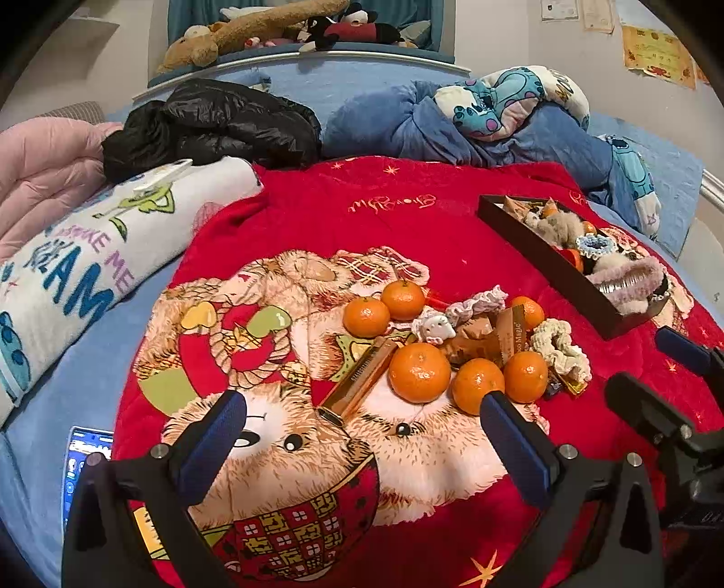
Relative to the dark rectangular box seen at 543,258, where is the black jacket seen at 213,122 along the camera's left/right, up/down and forward/back axes? (in mm)
left: 605, then up: 395, then forward: 188
Where is the gold bar-shaped pack relative to the dark rectangular box seen at 543,258 in the image, left or right?
left
How does the dark rectangular box seen at 543,258 compare with the gold bar-shaped pack in distance from the camera? Answer farther or closer.
farther
Given a 32 mm finger opening, is the gold bar-shaped pack too wide?
no
